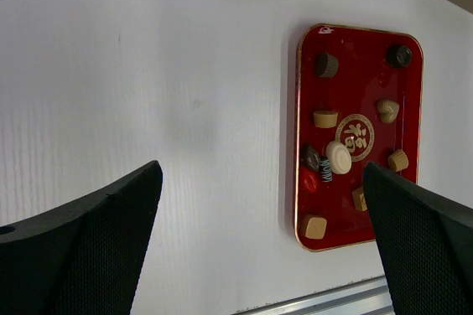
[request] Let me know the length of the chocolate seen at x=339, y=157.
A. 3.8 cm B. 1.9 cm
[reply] A
